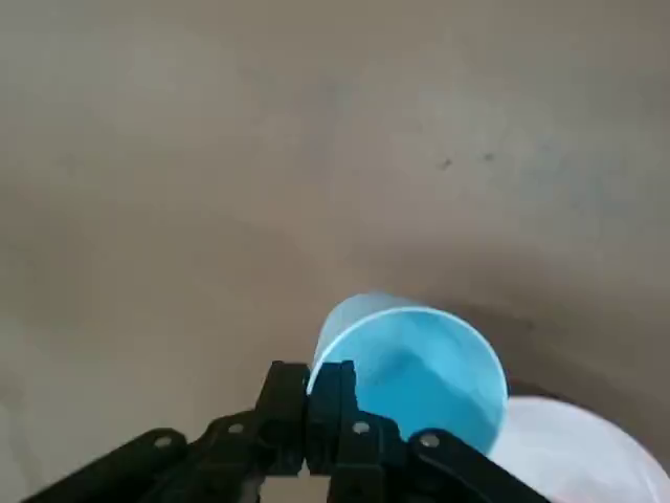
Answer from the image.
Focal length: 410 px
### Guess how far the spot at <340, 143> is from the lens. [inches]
14.3 inches

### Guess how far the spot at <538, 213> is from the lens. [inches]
12.1 inches

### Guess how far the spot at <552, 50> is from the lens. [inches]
11.5 inches

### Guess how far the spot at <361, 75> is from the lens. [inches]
13.7 inches

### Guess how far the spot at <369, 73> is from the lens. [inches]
13.6 inches

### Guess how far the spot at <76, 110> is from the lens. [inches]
19.3 inches

